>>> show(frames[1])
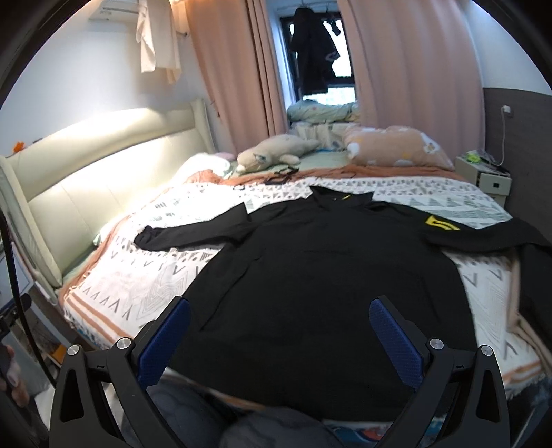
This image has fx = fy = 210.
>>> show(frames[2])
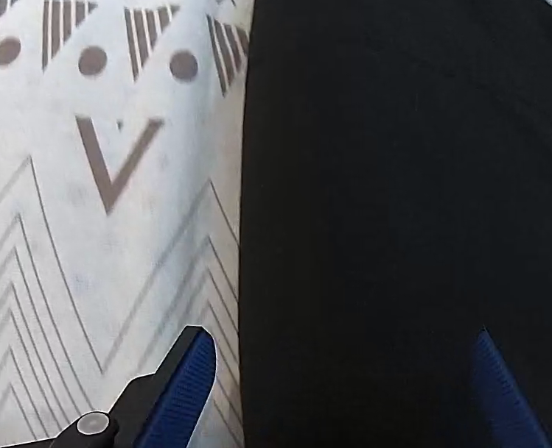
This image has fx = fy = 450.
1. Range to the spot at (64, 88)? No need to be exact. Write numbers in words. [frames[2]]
Eighteen centimetres.
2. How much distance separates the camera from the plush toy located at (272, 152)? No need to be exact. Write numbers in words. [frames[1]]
One hundred twenty-nine centimetres.
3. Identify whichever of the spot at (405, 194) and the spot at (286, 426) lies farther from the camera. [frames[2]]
The spot at (405, 194).
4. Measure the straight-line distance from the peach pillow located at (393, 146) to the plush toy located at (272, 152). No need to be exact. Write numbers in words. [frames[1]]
Seventy-four centimetres.
